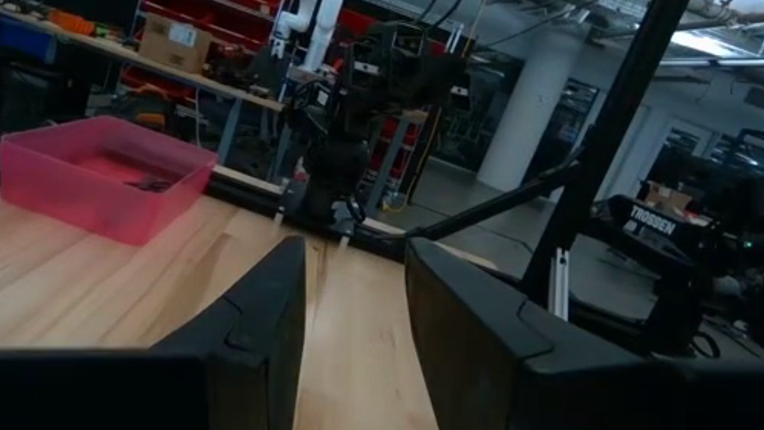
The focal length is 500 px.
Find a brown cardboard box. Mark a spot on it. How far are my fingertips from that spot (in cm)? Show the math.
Where the fingertips would meet: pixel (367, 266), depth ≈ 11.0 cm
Brown cardboard box: pixel (172, 43), depth ≈ 267.7 cm
Forward = object depth - fingertip depth = 267.7 - 11.0 = 256.7 cm
Right of the fingertips ≈ -82.0 cm
Down from the fingertips ≈ -75.4 cm
Total distance = sqrt(forward^2 + right^2 + down^2) = sqrt(256.7^2 + (-82.0)^2 + (-75.4)^2) = 279.8 cm
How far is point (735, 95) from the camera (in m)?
4.603
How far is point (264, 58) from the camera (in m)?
2.912
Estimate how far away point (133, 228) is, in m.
0.528
